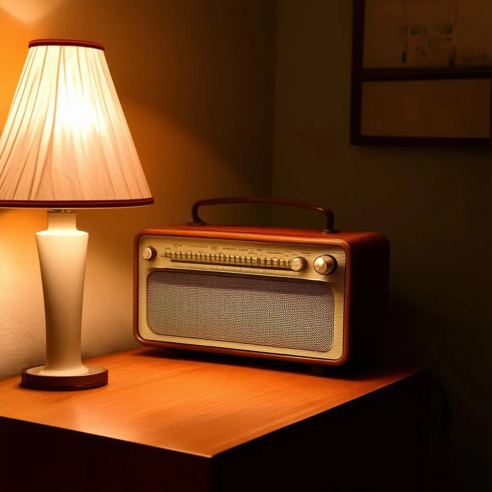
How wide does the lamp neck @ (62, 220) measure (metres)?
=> Around 0.035 metres
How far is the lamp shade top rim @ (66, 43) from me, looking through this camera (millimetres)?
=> Around 1478 millimetres
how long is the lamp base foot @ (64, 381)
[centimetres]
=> Around 10.7 centimetres
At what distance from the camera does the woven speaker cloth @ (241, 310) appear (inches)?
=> Around 66.1 inches
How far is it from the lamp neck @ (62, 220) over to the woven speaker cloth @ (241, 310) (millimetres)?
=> Around 290 millimetres
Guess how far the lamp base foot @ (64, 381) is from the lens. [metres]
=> Around 1.529 metres
